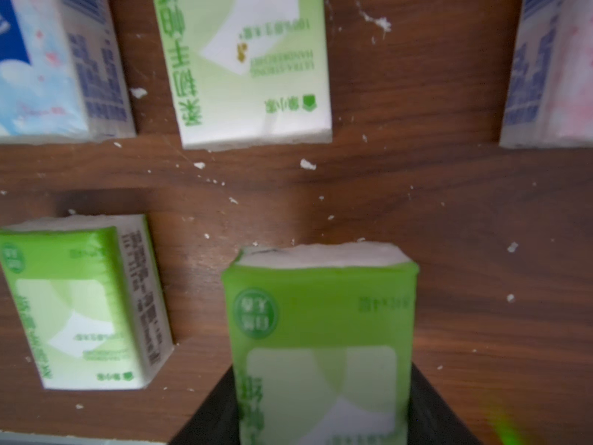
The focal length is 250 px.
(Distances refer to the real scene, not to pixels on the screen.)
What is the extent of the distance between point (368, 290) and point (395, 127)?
7.3cm

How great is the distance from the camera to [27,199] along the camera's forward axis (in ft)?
0.463

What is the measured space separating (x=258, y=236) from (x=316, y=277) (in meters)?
0.065

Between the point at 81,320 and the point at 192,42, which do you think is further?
the point at 81,320

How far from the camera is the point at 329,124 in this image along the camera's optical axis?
8.6cm

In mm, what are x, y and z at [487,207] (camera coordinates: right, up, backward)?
(86, 6, -108)

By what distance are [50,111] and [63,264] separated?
0.057 metres

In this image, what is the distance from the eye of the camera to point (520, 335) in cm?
11.8

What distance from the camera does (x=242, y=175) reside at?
0.121 meters

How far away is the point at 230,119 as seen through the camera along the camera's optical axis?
0.088 meters

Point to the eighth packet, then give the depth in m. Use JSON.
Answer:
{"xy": [322, 308], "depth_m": 0.067}

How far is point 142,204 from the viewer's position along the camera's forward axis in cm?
13.2

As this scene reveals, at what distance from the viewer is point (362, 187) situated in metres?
0.114

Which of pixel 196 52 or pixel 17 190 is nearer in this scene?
pixel 196 52

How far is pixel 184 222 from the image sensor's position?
0.132 metres

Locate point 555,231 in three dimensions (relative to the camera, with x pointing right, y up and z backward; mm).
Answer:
(117, -4, -106)

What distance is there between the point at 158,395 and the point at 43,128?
0.146 metres

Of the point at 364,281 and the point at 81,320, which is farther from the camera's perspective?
the point at 81,320
